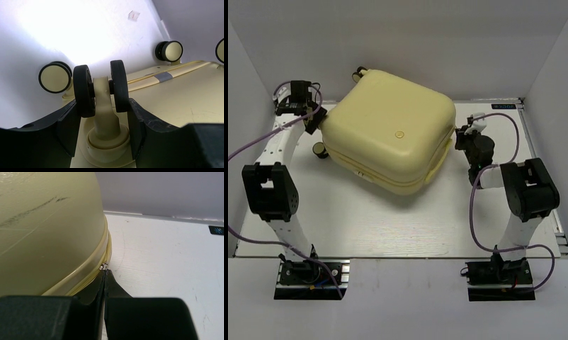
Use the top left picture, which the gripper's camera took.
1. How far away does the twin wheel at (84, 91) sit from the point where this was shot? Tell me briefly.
That's 0.118 metres.
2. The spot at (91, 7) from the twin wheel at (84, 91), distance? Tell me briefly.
Looks like 0.234 metres.
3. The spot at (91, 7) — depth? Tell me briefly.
0.282 metres or so.
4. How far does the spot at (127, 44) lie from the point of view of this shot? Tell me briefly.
0.338 metres, roughly.
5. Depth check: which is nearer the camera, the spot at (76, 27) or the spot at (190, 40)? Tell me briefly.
I'd say the spot at (76, 27).
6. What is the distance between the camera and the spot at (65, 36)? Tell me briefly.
Around 0.273 metres.
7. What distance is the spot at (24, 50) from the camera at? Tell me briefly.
Estimated at 0.249 metres.
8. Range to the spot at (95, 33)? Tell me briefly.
Roughly 0.297 metres.
